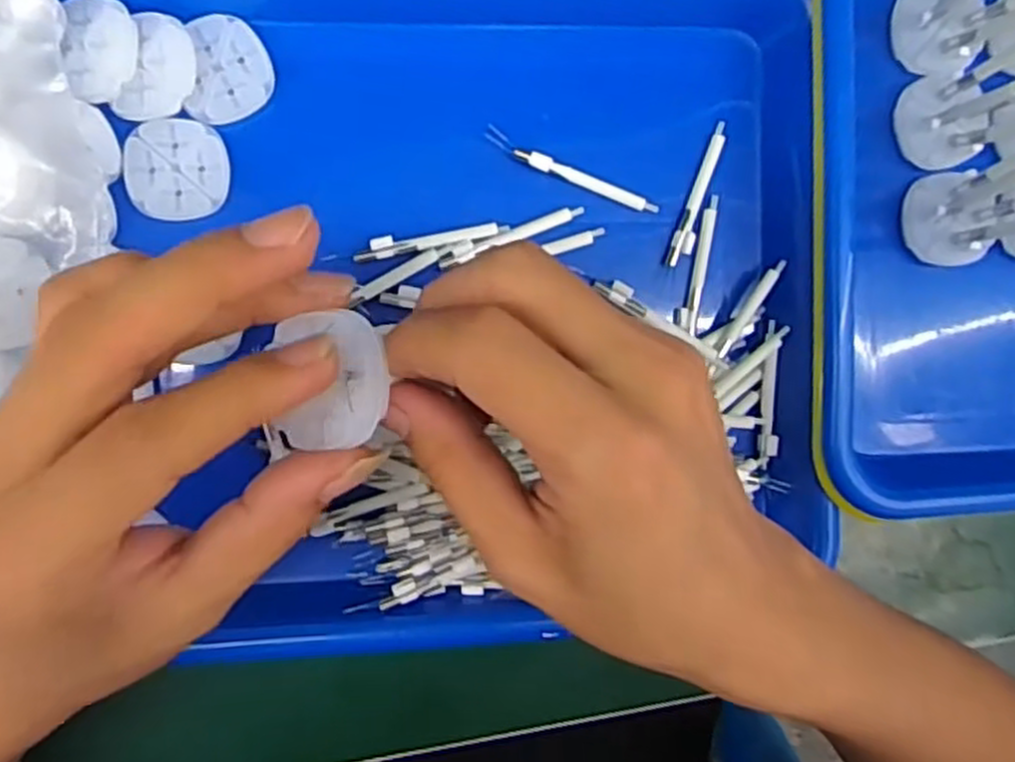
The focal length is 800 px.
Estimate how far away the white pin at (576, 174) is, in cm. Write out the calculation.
Edge pixels: (485, 131), (656, 213)
Physical size ≈ 7.3 cm
Apparent size = √((656 − 485)² + (213 − 131)²) = 190 px
Depth = focal length × physical size ÷ apparent size = 800 × 7.3 ÷ 190 = 30.7 cm
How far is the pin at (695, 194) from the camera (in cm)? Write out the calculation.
Edge pixels: (720, 121), (673, 266)
Physical size ≈ 6.0 cm
Apparent size = √((720 − 673)² + (266 − 121)²) = 152 px
Depth = focal length × physical size ÷ apparent size = 800 × 6.0 ÷ 152 = 31.6 cm
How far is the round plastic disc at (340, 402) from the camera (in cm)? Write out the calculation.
Edge pixels: (329, 310), (329, 450)
Physical size ≈ 3.5 cm
Apparent size = 450 − 310 = 140 px
Depth = focal length × physical size ÷ apparent size = 800 × 3.5 ÷ 140 = 20.0 cm
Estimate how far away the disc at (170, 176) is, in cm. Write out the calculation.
Edge pixels: (123, 170), (231, 170)
Physical size ≈ 3.9 cm
Apparent size = 231 − 123 = 108 px
Depth = focal length × physical size ÷ apparent size = 800 × 3.9 ÷ 108 = 28.9 cm
